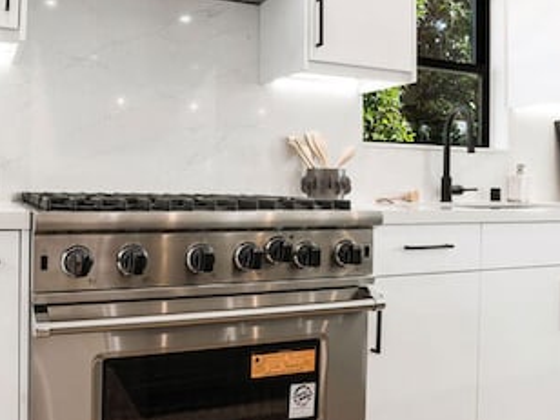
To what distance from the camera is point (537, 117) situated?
344 centimetres

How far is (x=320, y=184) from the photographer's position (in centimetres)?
238

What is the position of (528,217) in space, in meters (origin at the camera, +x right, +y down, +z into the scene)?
(0.87, 0.02, 2.38)

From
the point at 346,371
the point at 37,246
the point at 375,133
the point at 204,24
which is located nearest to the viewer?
the point at 37,246

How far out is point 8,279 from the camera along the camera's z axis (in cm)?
141

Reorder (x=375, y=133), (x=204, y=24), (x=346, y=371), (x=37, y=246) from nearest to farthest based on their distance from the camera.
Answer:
1. (x=37, y=246)
2. (x=346, y=371)
3. (x=204, y=24)
4. (x=375, y=133)

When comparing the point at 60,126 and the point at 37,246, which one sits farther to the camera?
the point at 60,126

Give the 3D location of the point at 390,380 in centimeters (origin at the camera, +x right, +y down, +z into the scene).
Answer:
(34, 55, 206)

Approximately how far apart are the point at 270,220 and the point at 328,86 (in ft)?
3.66

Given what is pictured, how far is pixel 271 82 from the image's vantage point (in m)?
2.52

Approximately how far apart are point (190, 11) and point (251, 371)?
1.41 meters

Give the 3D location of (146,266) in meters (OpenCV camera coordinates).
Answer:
(-0.35, 0.15, 1.53)

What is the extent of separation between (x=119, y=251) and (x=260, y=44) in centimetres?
133

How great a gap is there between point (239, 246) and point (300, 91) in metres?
1.14

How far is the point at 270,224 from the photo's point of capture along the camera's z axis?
1.73 metres

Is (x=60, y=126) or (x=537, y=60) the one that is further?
(x=537, y=60)

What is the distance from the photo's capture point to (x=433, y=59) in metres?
3.24

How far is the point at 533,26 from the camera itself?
10.6 feet

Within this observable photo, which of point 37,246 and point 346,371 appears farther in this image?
point 346,371

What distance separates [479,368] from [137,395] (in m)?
1.28

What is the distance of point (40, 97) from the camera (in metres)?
2.06

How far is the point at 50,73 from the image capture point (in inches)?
81.5

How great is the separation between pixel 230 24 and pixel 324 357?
1.37m
